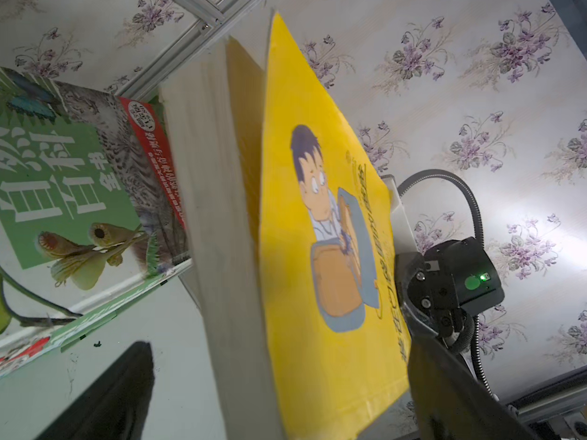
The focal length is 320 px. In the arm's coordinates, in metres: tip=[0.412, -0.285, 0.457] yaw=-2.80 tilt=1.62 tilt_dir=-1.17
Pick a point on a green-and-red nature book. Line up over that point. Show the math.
Green-and-red nature book: at (35, 188)
Going straight down, the gripper lands at: (285, 353)
Gap right in the picture ≈ -0.098 m
Gap up in the picture ≈ 0.116 m
Picture right, in the arm's axes = (cos(yaw), sin(yaw)) = (cos(-2.80), sin(-2.80)) = (-0.942, -0.335)
Picture up, in the arm's axes = (-sin(yaw), cos(yaw)) = (0.335, -0.942)
Move = gap right * picture right + gap up * picture up = -0.098 * (-0.942, -0.335) + 0.116 * (0.335, -0.942) = (0.131, -0.076) m
Target = tip + move = (0.412, -0.285) + (0.131, -0.076) = (0.543, -0.361) m
Distance to move = sqrt(0.131^2 + (-0.076)^2) = 0.151 m
Lined up already (within 0.02 m)? 0.151 >= 0.02, so no
